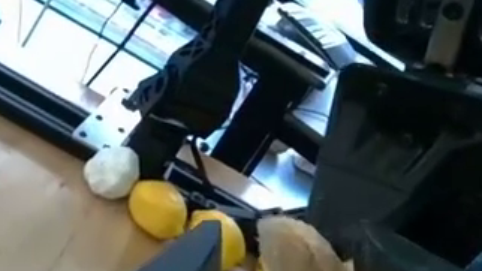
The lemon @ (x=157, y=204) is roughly 0.06 m across.
